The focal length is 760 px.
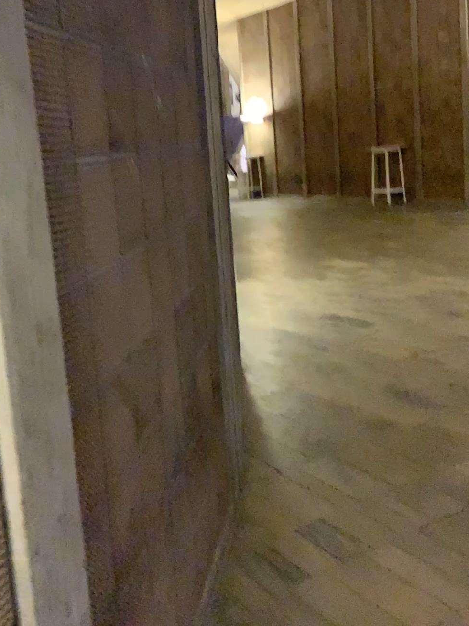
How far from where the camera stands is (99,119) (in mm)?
1765

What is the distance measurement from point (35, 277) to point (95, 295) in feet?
1.26

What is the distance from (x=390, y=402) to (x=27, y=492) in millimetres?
3288

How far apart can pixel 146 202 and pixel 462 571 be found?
5.61 ft

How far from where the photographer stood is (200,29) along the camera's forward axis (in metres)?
3.07

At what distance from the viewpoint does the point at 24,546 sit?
1278 mm

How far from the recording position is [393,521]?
10.2 feet

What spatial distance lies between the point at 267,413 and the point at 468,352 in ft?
5.04

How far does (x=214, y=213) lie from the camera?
10.3ft

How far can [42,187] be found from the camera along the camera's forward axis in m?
1.38

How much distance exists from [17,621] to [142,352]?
3.00 ft

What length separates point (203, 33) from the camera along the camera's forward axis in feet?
10.3

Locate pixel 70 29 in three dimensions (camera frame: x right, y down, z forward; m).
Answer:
(-0.34, -0.59, 1.55)

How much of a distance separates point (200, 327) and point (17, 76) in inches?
67.3

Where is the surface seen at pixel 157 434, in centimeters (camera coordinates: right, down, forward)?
(-22, 35, 222)

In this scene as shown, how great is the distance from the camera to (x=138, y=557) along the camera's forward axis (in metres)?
1.99

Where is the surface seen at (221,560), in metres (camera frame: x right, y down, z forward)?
(-0.05, 0.91, 2.88)

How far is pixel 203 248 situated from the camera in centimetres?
299
